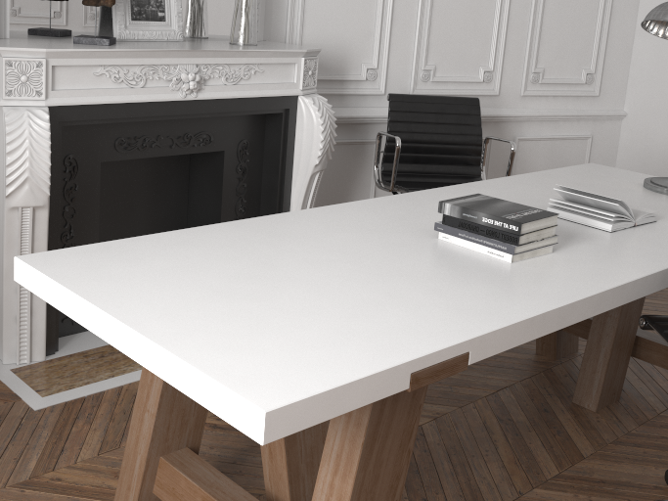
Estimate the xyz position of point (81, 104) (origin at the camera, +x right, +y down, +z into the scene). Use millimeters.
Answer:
(-899, -518, 3000)

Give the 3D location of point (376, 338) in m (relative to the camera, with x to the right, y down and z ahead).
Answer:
(0.08, 0.17, 1.71)

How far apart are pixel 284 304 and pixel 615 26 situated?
4024 millimetres

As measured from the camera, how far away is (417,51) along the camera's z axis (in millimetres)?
4505

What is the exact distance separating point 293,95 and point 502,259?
1702 millimetres

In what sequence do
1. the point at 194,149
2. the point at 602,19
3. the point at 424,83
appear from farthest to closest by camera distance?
1. the point at 602,19
2. the point at 424,83
3. the point at 194,149

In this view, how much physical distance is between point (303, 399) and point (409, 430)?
17.7 inches

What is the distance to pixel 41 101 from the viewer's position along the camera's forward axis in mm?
2898

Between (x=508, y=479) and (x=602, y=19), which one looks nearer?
(x=508, y=479)

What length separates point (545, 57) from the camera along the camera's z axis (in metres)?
4.95

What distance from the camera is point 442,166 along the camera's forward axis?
4344 mm

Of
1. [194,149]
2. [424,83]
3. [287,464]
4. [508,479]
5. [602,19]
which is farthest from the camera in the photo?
[602,19]

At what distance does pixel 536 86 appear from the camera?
4.98 metres

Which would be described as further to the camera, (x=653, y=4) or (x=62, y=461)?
(x=653, y=4)

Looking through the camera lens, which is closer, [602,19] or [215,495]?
[215,495]

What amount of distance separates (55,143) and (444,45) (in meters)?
2.36

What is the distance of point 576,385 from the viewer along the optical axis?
128 inches

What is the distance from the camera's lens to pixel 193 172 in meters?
3.89

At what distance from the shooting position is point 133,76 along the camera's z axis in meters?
3.15

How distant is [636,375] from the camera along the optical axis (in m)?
3.56

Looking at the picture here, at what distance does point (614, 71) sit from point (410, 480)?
345 cm

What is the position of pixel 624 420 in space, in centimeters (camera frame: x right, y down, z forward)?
(101, 59, 317)

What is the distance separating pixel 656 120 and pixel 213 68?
9.94 feet
